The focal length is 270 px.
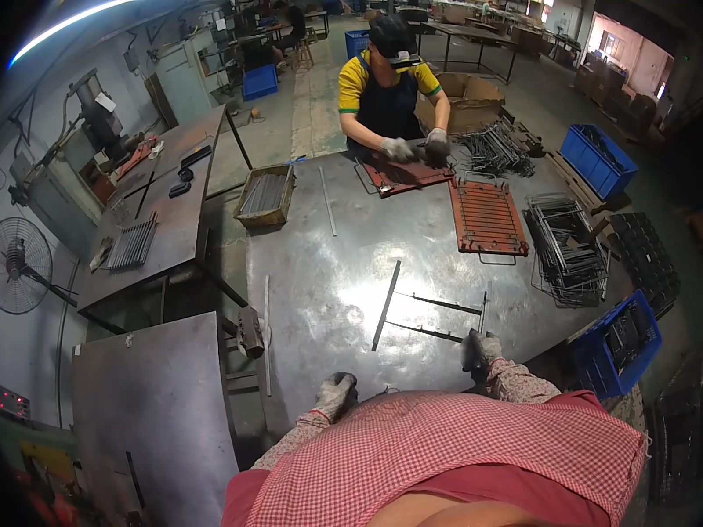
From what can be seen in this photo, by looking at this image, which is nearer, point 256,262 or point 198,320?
point 198,320

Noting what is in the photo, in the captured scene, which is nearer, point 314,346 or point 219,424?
point 219,424

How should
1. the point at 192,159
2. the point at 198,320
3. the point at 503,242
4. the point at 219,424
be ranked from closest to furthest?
the point at 219,424 < the point at 198,320 < the point at 503,242 < the point at 192,159

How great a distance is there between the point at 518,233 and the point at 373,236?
1.602ft

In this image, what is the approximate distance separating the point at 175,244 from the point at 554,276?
1.247m

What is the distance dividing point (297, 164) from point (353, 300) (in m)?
0.636

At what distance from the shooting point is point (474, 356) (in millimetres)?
611

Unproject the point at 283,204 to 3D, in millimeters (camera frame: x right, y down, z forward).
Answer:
(-228, -194, 865)

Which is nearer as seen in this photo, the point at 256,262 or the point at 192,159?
the point at 256,262

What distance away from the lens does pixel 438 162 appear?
93.2cm

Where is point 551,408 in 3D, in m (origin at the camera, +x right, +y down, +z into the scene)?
(0.203, 0.150, 0.191)

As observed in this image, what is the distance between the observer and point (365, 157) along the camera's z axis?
1.009 meters

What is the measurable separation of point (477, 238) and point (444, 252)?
4.74 inches

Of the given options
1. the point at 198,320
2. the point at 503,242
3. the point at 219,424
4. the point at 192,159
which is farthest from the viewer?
the point at 192,159

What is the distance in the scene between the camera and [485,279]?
0.717 metres

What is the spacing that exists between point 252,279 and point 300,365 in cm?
31.1

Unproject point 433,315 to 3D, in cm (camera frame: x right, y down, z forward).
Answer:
(21.5, 13.8, 68.5)

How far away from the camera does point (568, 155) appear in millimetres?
1706

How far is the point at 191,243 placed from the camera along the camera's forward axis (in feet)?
2.553

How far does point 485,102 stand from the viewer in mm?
1494

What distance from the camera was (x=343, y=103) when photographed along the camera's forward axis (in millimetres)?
929

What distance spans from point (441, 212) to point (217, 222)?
5.672 ft

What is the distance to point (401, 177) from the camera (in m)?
0.926
